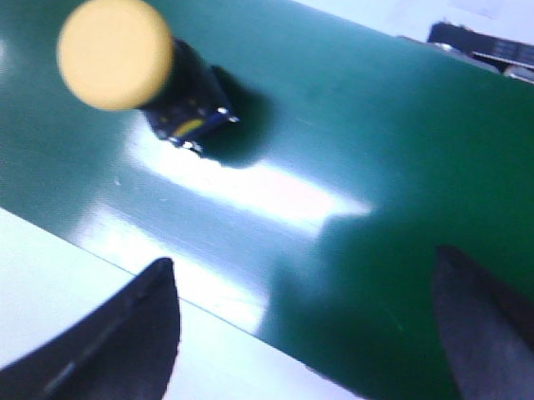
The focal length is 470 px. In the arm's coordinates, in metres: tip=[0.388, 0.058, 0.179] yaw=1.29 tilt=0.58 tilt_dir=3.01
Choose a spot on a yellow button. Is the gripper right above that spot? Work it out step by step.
Yellow button: at (115, 45)
Spot straight below the gripper: (331, 277)
Offset right in the image ≈ -0.057 m
Offset up in the image ≈ 0.072 m
Image right, in the arm's axes = (cos(yaw), sin(yaw)) = (cos(1.29), sin(1.29)) = (0.277, 0.961)
Image up, in the arm's axes = (-sin(yaw), cos(yaw)) = (-0.961, 0.277)
Move = offset right × image right + offset up × image up = -0.057 × (0.277, 0.961) + 0.072 × (-0.961, 0.277) = (-0.085, -0.035) m
Goal = tip + move = (0.388, 0.058) + (-0.085, -0.035) = (0.303, 0.023) m
Length of the move = √((-0.085)² + (-0.035)²) = 0.092 m
Lined up (within 0.02 m)? 0.092 ≥ 0.02, so no
